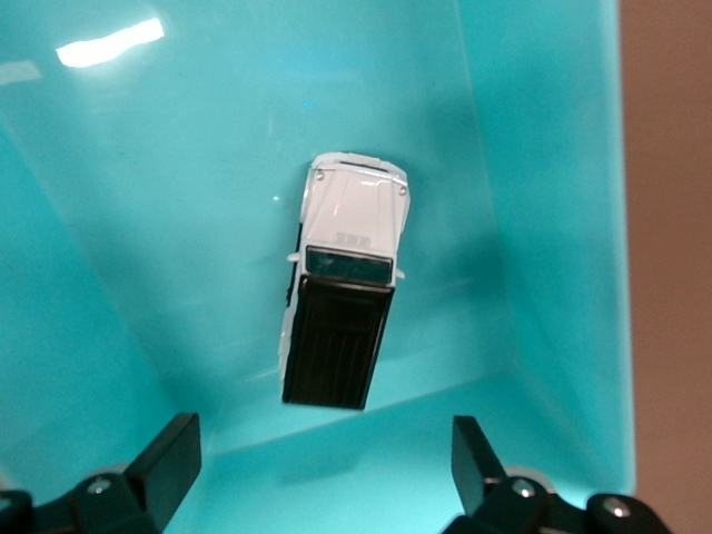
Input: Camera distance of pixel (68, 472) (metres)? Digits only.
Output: 0.185
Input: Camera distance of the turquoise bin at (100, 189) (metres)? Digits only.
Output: 0.216
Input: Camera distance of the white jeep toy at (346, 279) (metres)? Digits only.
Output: 0.194
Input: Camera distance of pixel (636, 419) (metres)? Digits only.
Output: 0.310
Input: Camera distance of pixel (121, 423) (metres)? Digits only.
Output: 0.226
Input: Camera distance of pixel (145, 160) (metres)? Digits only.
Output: 0.213
